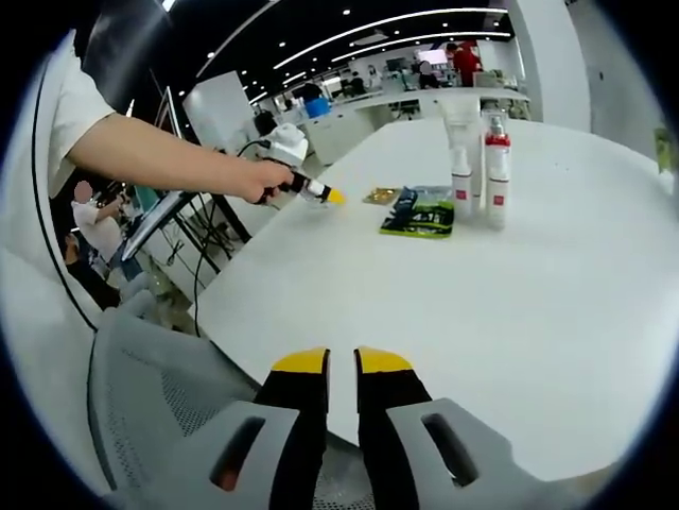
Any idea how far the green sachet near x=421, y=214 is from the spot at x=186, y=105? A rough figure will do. 5381mm
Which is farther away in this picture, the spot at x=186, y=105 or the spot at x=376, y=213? The spot at x=186, y=105
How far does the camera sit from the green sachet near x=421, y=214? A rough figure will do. 352mm
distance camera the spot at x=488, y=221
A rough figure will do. 278mm
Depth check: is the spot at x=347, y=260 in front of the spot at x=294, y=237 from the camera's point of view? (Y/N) Y
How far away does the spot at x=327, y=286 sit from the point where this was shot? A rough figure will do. 307mm
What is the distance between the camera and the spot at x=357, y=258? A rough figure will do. 329mm
